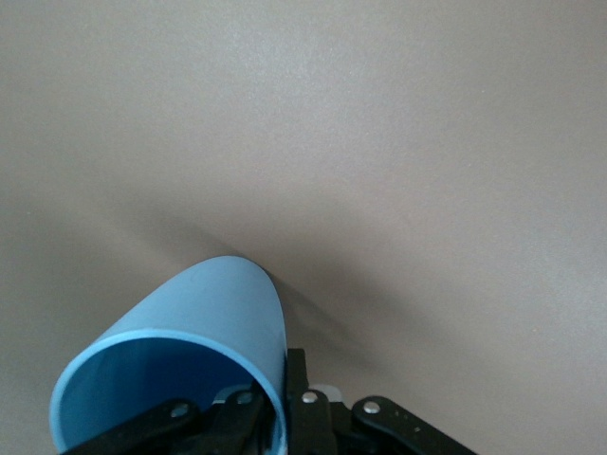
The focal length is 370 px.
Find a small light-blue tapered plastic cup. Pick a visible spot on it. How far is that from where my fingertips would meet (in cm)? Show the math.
Where the fingertips would meet: at (283, 370), depth ≈ 16.4 cm
Small light-blue tapered plastic cup: at (205, 336), depth ≈ 11.9 cm
Ahead = object depth − fingertip depth = 11.9 − 16.4 = -4.5 cm
Right of the fingertips ≈ -2.2 cm
Down from the fingertips ≈ -2.8 cm
Straight-line distance = √(ahead² + right² + down²) = √((-4.5)² + (-2.2)² + (-2.8)²) = 5.7 cm
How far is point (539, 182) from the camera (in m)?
0.214
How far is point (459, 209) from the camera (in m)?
0.218
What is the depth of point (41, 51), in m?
0.197
